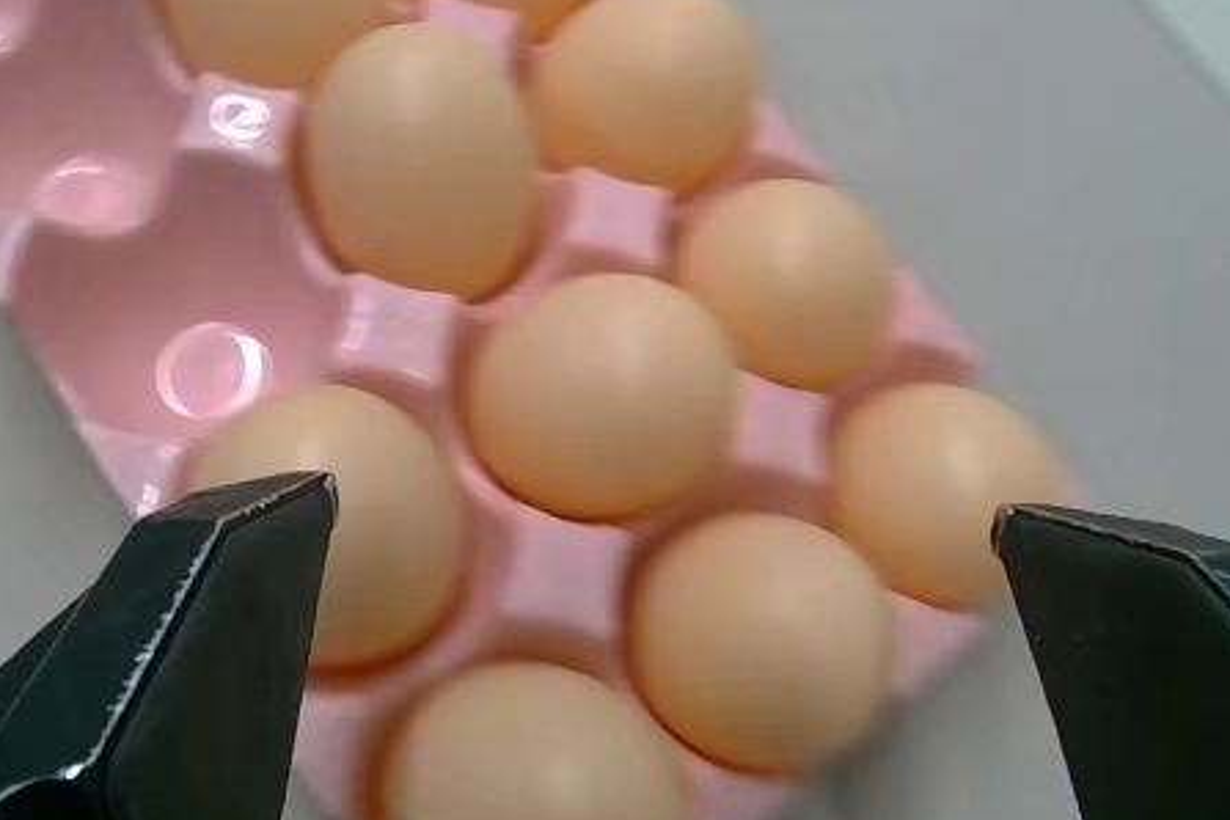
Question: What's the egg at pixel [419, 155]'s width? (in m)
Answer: 0.039 m

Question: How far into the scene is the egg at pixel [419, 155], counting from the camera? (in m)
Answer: 0.173 m

